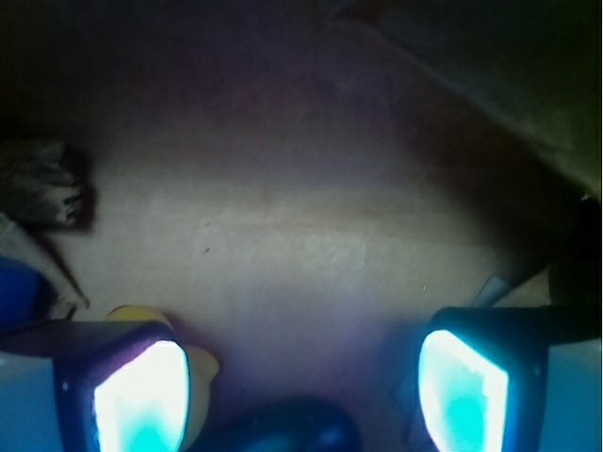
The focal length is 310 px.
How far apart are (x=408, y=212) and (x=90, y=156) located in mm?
92

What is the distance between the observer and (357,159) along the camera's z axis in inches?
3.43

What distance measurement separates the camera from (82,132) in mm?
87

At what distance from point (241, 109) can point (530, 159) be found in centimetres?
8.5

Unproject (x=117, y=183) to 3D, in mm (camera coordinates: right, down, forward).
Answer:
(-48, -13, 86)

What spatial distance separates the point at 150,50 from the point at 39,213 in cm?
5.7

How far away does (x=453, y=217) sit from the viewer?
0.086m

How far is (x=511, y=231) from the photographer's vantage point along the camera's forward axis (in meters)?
0.086

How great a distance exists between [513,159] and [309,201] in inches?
2.40

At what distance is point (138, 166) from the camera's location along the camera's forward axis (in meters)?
0.087

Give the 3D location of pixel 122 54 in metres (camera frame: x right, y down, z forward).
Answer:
(-0.049, -0.053, 0.089)

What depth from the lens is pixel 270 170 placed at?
0.285 ft

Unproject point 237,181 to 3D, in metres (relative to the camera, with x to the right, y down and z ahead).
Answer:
(-0.014, -0.014, 0.087)

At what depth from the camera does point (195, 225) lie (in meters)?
0.085

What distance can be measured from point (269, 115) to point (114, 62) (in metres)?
0.050

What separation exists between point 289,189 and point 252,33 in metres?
0.048

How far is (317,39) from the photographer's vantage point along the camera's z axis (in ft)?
0.288

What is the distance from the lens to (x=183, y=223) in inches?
3.36
